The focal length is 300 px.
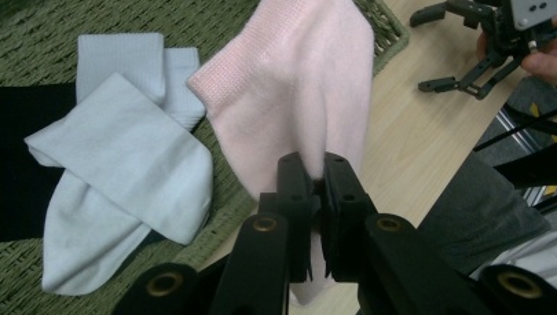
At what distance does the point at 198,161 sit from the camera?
0.27 metres

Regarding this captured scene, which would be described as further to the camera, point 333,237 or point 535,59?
point 535,59

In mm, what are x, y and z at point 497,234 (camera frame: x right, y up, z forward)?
(329, -116, 441)

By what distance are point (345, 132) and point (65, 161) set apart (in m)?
0.21

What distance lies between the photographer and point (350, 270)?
8.2cm

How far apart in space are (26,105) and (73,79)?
40mm

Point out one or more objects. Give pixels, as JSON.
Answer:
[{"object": "pink sock", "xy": [300, 96]}]

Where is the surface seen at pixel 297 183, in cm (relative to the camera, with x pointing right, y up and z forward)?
(0.6, -0.8, 8.9)

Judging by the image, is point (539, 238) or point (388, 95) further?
point (539, 238)

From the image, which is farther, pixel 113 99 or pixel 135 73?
pixel 135 73

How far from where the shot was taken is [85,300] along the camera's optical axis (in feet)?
0.79

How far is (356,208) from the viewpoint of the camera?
3.07 inches

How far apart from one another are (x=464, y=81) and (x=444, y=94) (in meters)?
0.05

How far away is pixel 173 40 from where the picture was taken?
0.29m

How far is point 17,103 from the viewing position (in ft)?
0.79

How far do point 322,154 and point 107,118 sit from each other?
0.19 metres

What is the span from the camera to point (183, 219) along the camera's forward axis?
249mm

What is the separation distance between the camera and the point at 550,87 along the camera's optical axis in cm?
146.7
